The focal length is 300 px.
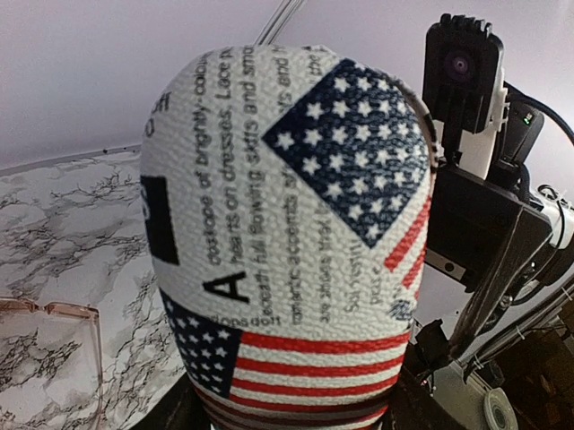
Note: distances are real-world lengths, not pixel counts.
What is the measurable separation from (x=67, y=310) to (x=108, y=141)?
408 millimetres

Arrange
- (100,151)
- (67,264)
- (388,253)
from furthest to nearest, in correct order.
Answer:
(100,151)
(67,264)
(388,253)

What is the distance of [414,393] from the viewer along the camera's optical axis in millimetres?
68

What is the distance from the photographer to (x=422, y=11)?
54.3 centimetres

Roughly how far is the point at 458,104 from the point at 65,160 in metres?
0.604

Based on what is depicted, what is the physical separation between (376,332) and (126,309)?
1.268 ft

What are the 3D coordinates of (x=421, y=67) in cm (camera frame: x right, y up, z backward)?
(29.3, 35.1, -59.0)

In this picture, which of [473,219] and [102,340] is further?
[102,340]

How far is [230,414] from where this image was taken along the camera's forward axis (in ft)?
0.224

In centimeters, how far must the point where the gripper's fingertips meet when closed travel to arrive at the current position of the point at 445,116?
13.8

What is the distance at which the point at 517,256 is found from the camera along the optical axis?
9.9 cm

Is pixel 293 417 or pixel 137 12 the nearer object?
pixel 293 417

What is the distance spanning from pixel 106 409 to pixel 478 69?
16.48 inches

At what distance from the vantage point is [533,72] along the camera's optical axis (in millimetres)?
465

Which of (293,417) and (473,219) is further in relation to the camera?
(473,219)

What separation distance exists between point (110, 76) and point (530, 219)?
2.028 ft

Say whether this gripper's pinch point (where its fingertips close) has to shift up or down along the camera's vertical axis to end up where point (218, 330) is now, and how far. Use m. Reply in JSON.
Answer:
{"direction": "up", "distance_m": 0.031}

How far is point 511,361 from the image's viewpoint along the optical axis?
226.1 cm

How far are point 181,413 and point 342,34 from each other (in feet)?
2.567

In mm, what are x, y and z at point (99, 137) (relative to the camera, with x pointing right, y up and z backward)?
(-404, 174, -528)

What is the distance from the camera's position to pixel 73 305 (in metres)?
0.301

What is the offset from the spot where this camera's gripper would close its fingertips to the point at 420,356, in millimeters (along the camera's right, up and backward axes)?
(251, -215, -429)

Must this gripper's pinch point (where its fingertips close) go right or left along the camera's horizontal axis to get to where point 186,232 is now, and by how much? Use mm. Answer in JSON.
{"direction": "left", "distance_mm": 20}

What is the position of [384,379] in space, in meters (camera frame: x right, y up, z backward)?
(0.023, -0.039, -0.066)

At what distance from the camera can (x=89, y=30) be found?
1.116ft

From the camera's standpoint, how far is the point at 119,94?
0.496 meters

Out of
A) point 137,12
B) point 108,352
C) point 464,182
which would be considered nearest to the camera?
point 464,182
